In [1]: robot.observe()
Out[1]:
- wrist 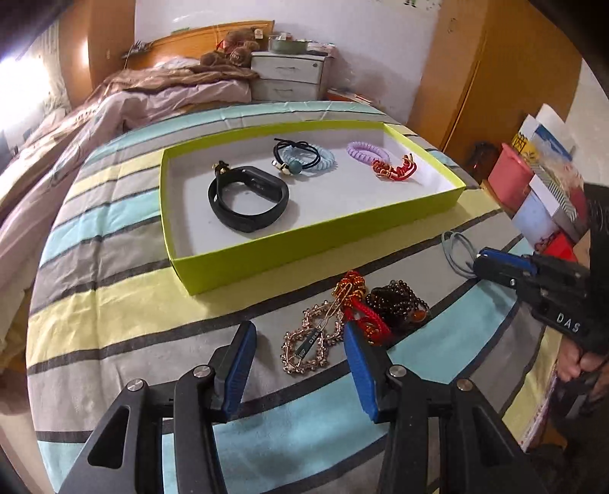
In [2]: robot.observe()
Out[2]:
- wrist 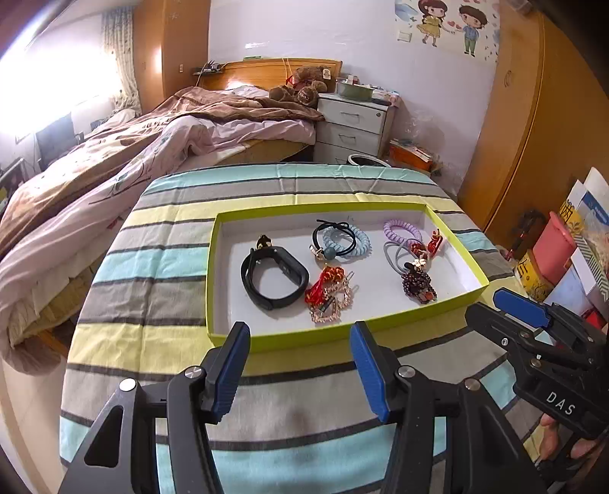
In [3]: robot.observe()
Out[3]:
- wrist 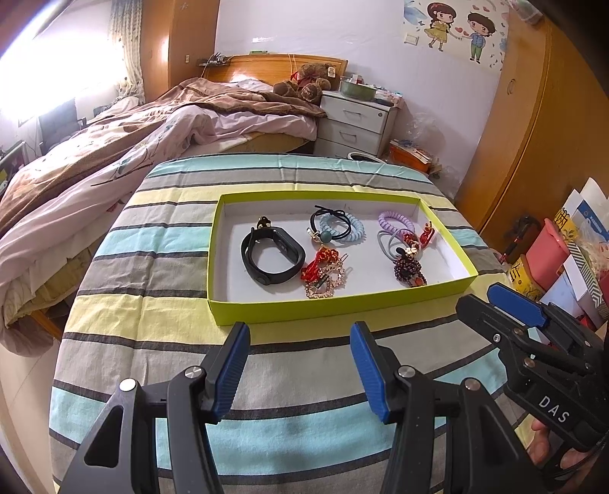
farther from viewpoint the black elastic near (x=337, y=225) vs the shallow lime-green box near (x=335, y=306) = the black elastic
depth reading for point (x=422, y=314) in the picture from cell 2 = 0.185 m
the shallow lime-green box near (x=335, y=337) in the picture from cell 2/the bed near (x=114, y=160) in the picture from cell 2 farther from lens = the bed
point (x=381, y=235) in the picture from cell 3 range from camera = 0.280 m
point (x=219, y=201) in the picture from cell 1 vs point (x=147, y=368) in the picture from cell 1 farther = point (x=219, y=201) in the picture from cell 1
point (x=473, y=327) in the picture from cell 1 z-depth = 0.136 m
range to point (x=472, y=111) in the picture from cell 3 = 0.994 m
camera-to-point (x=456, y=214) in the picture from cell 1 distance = 0.217 m
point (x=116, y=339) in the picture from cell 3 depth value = 0.144 m
